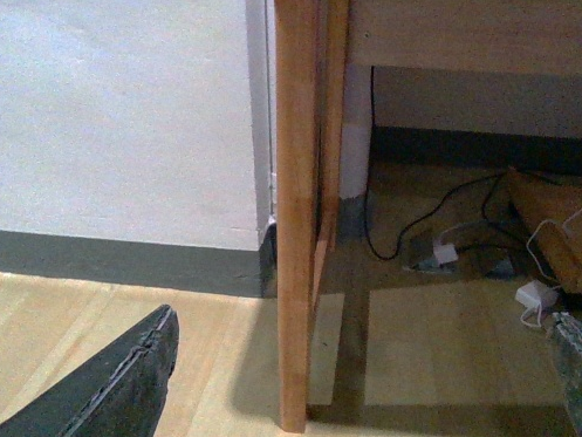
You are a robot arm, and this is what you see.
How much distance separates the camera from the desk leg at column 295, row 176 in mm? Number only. 470
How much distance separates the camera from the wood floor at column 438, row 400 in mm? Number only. 710
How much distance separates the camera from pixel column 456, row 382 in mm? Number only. 741
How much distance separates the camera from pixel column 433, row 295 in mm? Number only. 953
